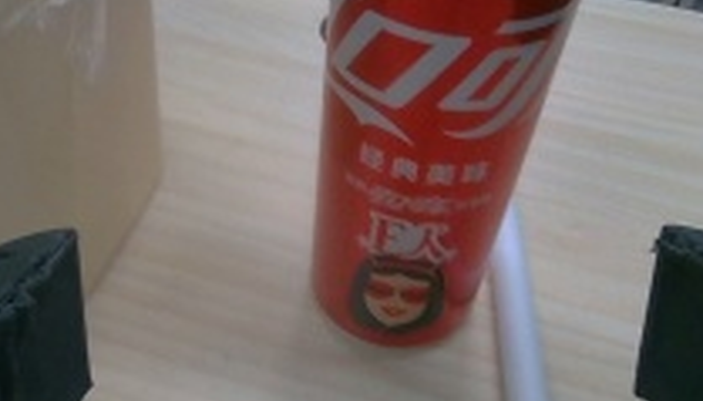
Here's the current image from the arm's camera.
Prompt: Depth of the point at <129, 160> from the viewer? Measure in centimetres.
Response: Roughly 24.6 centimetres.

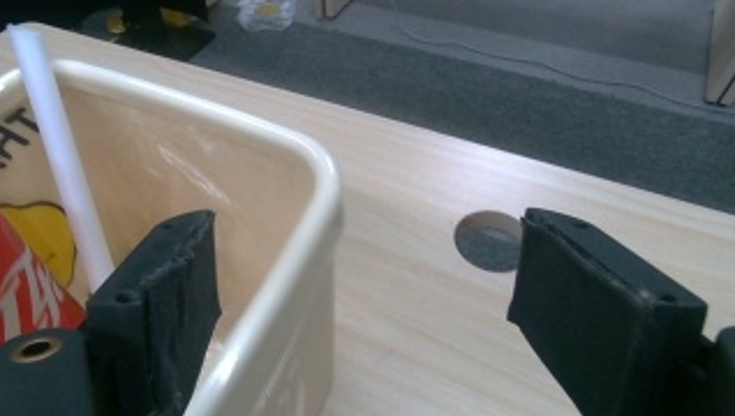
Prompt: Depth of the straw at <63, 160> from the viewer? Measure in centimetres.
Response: Roughly 18.2 centimetres.

